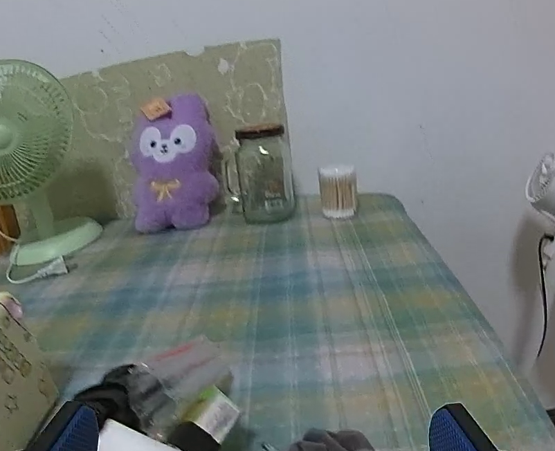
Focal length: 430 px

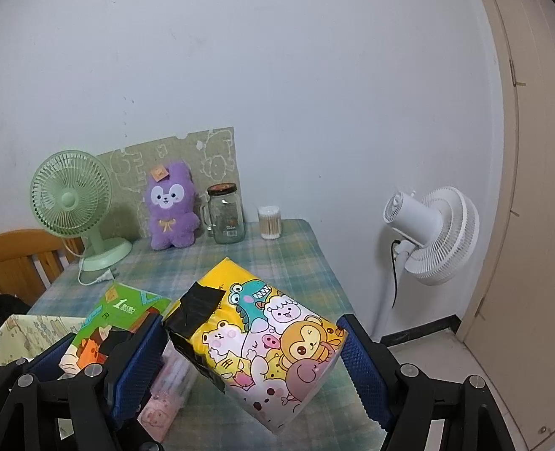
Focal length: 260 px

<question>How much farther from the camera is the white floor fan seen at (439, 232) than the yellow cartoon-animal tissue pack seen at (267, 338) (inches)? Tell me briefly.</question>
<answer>19.7 in more distance.</answer>
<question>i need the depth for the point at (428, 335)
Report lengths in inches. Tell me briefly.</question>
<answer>About 43.8 in.</answer>
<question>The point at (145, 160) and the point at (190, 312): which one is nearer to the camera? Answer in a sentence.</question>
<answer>The nearer one is the point at (190, 312).</answer>
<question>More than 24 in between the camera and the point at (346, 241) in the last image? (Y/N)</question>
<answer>Y</answer>
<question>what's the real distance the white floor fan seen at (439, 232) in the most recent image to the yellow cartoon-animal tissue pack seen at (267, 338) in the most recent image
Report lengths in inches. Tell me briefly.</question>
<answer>Roughly 26.2 in.</answer>
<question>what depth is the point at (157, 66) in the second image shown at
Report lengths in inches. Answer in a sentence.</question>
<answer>I'd say 21.6 in.</answer>
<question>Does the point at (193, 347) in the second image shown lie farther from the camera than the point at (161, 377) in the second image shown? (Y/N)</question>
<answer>N</answer>
